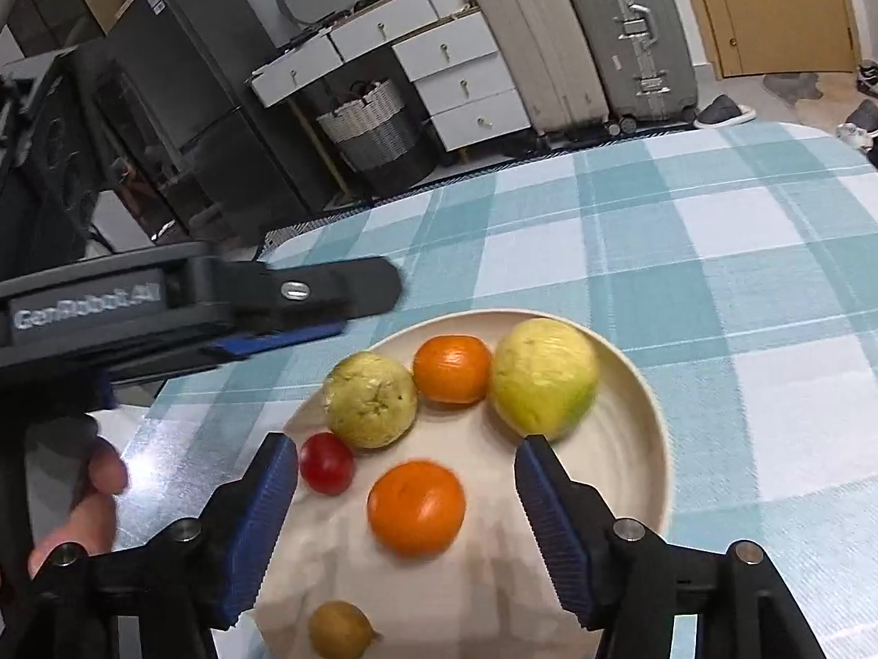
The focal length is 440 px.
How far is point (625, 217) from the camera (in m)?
0.283
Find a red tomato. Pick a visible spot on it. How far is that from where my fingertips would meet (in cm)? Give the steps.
Where the fingertips would meet: pixel (409, 457), depth ≈ 12.9 cm
Red tomato: pixel (323, 459), depth ≈ 21.2 cm
Ahead = object depth − fingertip depth = 21.2 − 12.9 = 8.3 cm
Right of the fingertips ≈ -4.2 cm
Down from the fingertips ≈ 2.5 cm
Total distance = √(ahead² + right² + down²) = √(8.3² + (-4.2)² + 2.5²) = 9.6 cm
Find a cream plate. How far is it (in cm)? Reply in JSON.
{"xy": [475, 627], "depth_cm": 14.1}
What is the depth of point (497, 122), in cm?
147.3
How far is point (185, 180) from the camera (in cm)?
225.4
